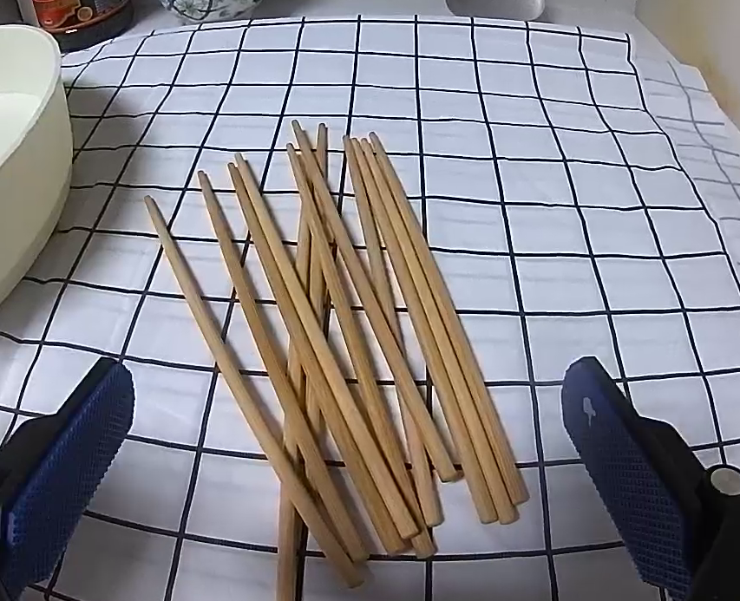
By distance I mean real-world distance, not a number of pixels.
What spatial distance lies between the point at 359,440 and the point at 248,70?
11.75 inches

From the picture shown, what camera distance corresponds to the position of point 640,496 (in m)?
0.078

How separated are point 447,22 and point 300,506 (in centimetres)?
37.6

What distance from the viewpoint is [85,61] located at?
1.270ft

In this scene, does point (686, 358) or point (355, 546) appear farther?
point (686, 358)

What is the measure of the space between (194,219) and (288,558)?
0.189m

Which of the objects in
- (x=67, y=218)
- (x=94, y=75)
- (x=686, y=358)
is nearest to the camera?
(x=686, y=358)

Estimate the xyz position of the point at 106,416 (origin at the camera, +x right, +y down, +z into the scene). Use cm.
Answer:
(-5.3, 2.5, 9.7)

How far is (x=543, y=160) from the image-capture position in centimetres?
32.0

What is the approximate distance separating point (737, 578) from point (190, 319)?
0.784 feet

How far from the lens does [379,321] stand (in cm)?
24.0

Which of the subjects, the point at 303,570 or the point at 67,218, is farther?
the point at 67,218

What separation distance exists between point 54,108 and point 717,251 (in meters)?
0.388

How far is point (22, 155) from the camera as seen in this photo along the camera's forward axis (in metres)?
0.208

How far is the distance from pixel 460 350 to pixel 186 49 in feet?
1.085

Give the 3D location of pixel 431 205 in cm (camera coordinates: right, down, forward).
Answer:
(3.5, -5.3, 29.6)

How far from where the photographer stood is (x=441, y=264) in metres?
0.272

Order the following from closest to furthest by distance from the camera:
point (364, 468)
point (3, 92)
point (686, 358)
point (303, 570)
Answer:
point (303, 570) → point (364, 468) → point (686, 358) → point (3, 92)

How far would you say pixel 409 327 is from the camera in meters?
0.249

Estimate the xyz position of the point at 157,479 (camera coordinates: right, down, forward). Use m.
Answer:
(-0.085, 0.075, 0.198)

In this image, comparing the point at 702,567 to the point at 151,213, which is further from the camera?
the point at 151,213

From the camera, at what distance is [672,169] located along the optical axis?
0.316m

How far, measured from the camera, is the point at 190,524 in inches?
7.37
